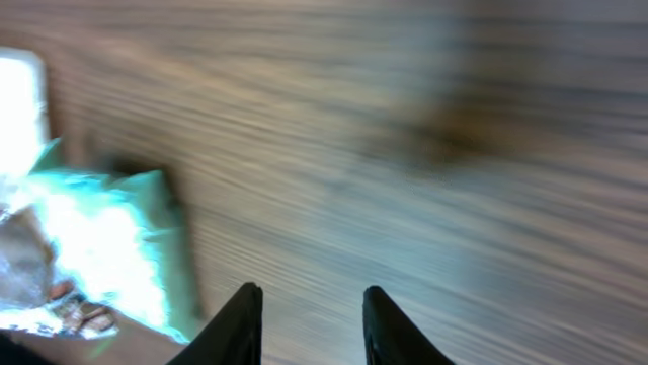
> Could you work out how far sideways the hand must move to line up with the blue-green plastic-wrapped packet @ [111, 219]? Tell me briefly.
For the blue-green plastic-wrapped packet @ [111, 219]: 9.2 centimeters to the left.
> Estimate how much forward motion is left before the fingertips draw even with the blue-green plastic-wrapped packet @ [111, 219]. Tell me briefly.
The blue-green plastic-wrapped packet @ [111, 219] is 5.0 centimeters ahead.
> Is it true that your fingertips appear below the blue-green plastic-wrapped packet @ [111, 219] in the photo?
Yes.
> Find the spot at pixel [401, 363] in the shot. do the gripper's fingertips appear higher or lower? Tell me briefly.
The gripper's fingertips are higher in the shot.
